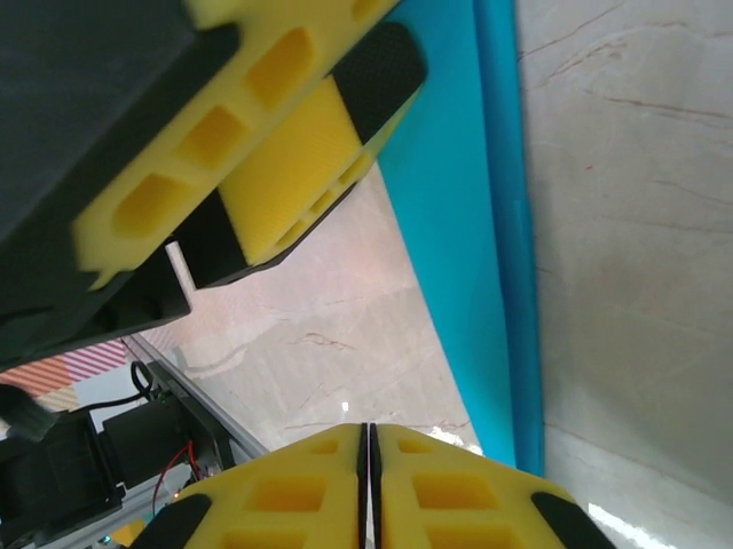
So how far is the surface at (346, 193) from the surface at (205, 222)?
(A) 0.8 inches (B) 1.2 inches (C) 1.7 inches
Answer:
(C) 1.7 inches
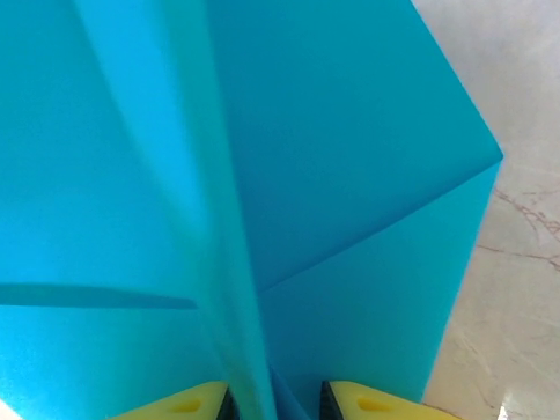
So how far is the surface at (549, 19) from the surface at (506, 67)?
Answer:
0.3 inches.
